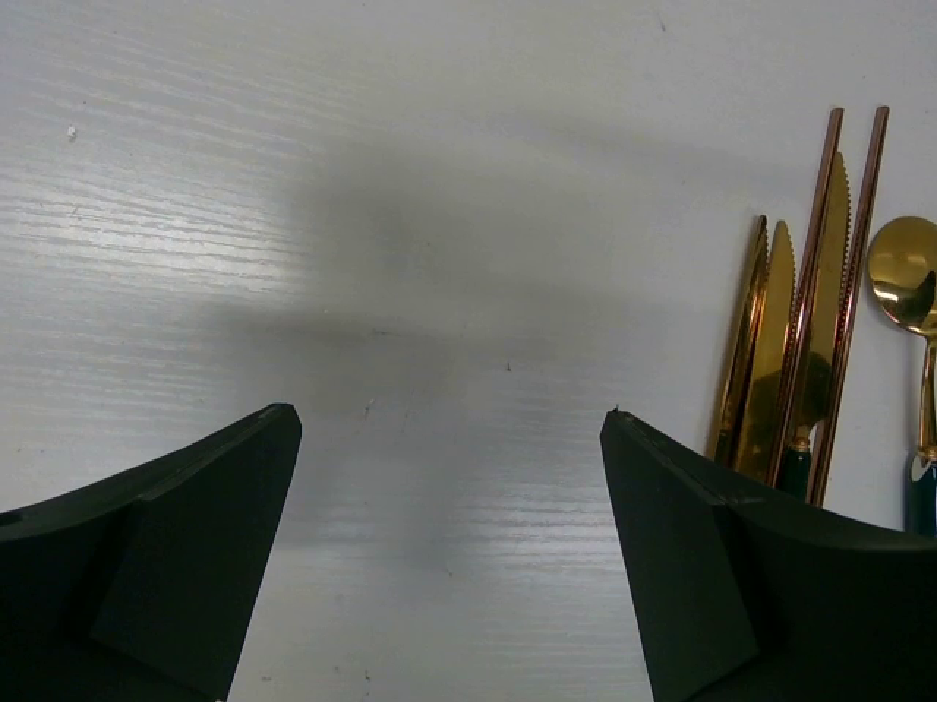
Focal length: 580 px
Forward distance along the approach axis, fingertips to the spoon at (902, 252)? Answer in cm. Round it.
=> Roughly 10 cm.
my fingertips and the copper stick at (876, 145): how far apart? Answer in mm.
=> Estimated at 201 mm.
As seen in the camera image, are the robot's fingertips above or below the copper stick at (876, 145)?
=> In the camera image, the robot's fingertips are below the copper stick at (876, 145).
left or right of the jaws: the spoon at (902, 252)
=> Right, I think.
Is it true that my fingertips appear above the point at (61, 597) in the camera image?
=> Yes.
